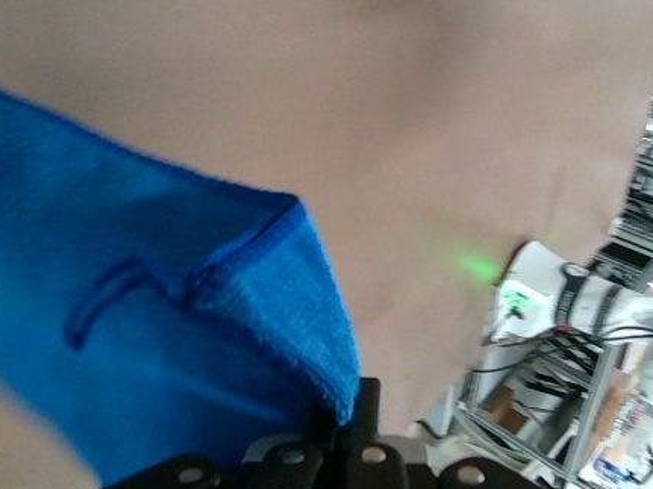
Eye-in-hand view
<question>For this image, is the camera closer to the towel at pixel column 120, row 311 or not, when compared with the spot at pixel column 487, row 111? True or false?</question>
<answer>true</answer>
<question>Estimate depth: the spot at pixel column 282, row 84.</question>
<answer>54.9 cm</answer>
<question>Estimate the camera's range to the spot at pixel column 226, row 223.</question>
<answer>17.0 cm</answer>
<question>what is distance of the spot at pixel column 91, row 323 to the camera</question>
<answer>16.8 cm</answer>
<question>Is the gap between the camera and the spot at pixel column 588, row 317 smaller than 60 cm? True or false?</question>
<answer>false</answer>
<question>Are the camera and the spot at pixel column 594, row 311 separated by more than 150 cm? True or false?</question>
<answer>false</answer>
